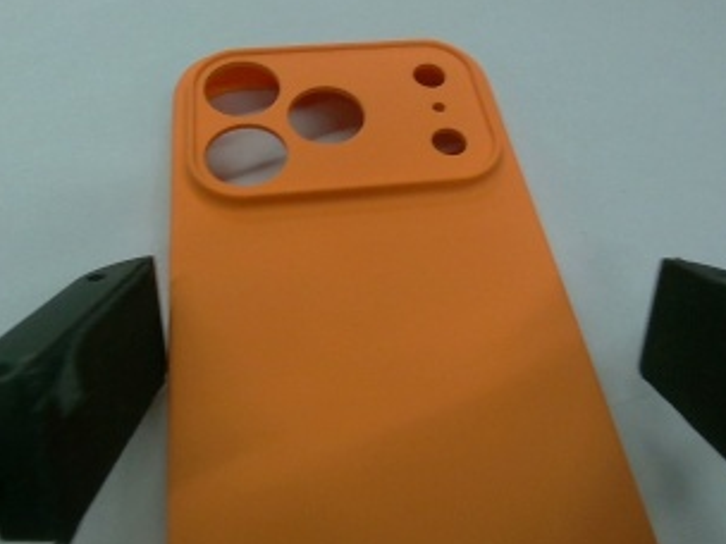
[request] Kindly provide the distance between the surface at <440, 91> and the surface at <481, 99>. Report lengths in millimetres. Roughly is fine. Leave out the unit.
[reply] 9
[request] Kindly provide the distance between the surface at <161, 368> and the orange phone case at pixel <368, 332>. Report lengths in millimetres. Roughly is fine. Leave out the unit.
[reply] 36
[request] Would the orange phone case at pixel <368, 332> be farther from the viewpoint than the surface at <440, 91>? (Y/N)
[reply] N
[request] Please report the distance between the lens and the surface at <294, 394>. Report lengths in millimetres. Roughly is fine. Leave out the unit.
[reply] 87
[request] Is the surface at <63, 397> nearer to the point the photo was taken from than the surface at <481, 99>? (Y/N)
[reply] Y
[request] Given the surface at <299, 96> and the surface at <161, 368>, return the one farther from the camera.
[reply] surface at <299, 96>
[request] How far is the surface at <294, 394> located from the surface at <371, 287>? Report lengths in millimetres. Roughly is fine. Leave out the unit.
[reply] 24
